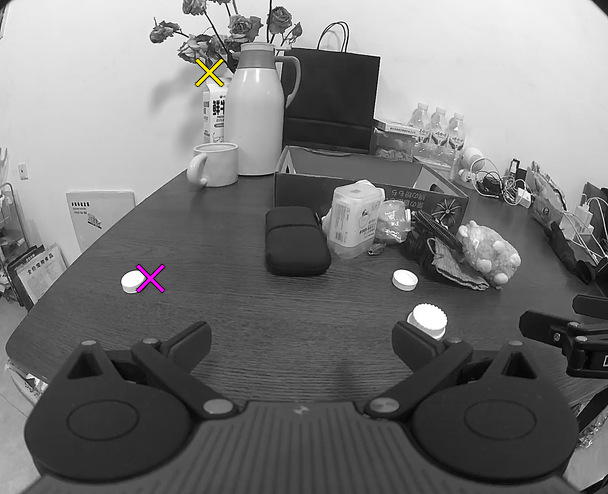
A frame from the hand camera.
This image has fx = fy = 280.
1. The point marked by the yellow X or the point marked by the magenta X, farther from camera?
the point marked by the yellow X
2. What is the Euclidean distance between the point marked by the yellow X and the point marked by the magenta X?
736 mm
